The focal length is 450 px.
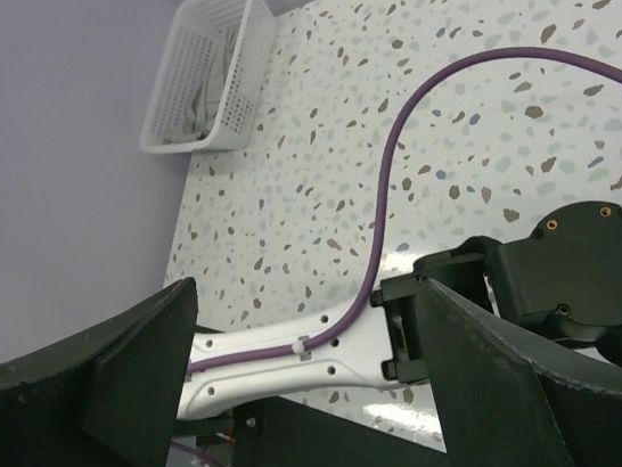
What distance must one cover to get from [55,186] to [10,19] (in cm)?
28.8

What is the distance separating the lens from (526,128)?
0.528 m

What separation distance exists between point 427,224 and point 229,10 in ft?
2.113

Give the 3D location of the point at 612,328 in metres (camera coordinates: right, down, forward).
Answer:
(0.127, 0.040, 0.187)

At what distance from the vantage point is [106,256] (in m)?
0.883

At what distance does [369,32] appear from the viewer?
727 mm

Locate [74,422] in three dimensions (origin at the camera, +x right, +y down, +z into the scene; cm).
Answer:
(-3.8, 3.0, 7.1)

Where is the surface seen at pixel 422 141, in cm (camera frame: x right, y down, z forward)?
(15.2, -12.6, 61.6)

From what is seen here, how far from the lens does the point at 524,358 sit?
8.0 centimetres

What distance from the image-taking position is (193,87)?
0.985 meters

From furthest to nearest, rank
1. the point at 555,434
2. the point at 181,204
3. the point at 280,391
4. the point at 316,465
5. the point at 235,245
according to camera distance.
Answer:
the point at 181,204 > the point at 235,245 > the point at 316,465 > the point at 280,391 > the point at 555,434

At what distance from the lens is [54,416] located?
66 millimetres

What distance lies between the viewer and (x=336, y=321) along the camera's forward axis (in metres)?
0.298

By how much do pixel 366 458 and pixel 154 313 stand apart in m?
0.526

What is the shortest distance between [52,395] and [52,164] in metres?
0.872

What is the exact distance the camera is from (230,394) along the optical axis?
0.317 m

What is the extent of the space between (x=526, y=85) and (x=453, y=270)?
378 mm

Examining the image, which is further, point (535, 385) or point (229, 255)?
point (229, 255)

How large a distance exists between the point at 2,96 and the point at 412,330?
80.7cm

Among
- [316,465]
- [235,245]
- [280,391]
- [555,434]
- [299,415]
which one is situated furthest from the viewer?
[235,245]

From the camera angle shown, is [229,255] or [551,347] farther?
[229,255]

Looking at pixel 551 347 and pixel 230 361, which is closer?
pixel 551 347

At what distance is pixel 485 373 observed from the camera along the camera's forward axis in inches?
3.54
